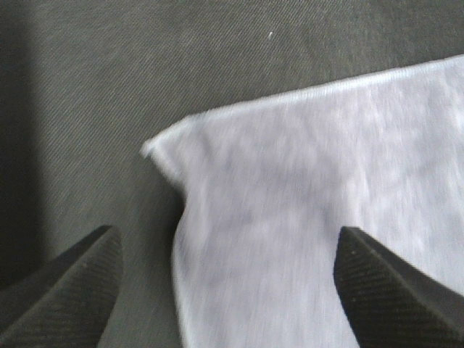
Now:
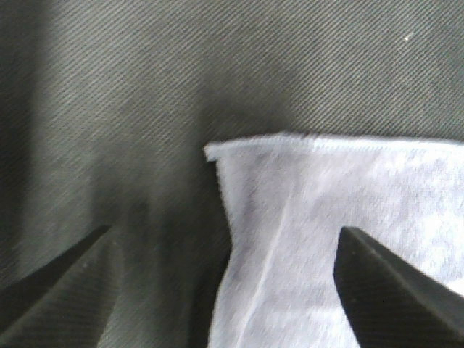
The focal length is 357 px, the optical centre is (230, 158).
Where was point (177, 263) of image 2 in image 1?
[146, 221]
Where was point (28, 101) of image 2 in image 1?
[26, 142]
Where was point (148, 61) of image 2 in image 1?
[97, 97]
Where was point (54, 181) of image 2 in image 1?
[52, 187]
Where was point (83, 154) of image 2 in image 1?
[67, 165]
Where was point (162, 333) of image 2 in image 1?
[147, 271]
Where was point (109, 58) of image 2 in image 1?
[71, 102]
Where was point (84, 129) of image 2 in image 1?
[64, 149]
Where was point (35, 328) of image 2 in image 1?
on the gripper
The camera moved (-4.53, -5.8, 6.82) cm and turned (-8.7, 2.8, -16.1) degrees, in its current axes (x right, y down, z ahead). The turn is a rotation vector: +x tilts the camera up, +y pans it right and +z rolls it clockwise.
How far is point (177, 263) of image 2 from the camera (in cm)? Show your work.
In image 1: (146, 221)
Lens distortion: small
With the camera's turn undone = (146, 221) rotated by (8.7, -2.8, 16.1) degrees = (122, 139)
Parallax in y = 139 - 263 = -124 px
Pixels from centre = 139 - 158 = -19 px
Depth = (focal length × move down - pixels from centre × move ahead) / parallax = (357 × (-5.8) - (-19) × 6.82) / (-124) = (-2070.6 - (-129.58)) / (-124) = -1941.02 / (-124) = 15.7 cm
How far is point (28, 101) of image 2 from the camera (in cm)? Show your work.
In image 1: (26, 142)
Lens distortion: small
With the camera's turn undone = (26, 142) rotated by (8.7, -2.8, 16.1) degrees = (17, 24)
Parallax in y = 24 - 101 = -77 px
Pixels from centre = 24 - 158 = -134 px
Depth = (focal length × move down - pixels from centre × move ahead) / parallax = (357 × (-5.8) - (-134) × 6.82) / (-77) = (-2070.6 - (-913.88)) / (-77) = -1156.72 / (-77) = 15.0 cm
